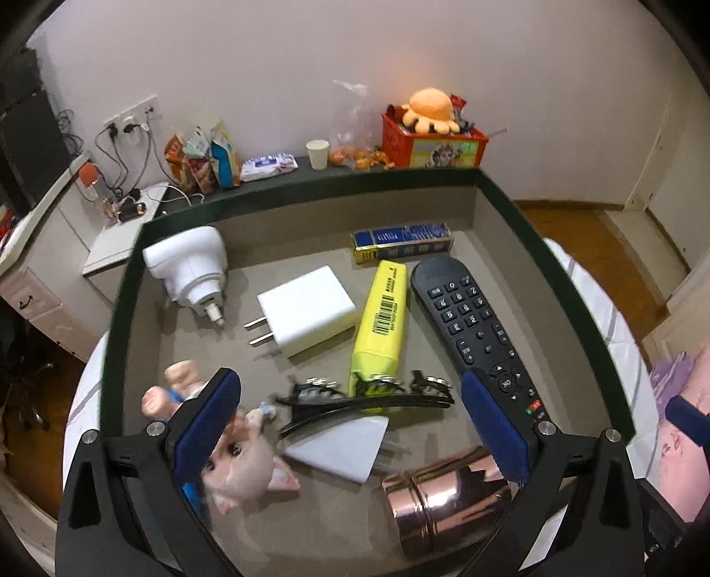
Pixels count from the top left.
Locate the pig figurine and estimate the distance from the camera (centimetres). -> (240, 466), 9.8cm
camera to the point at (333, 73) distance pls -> 67.7cm.
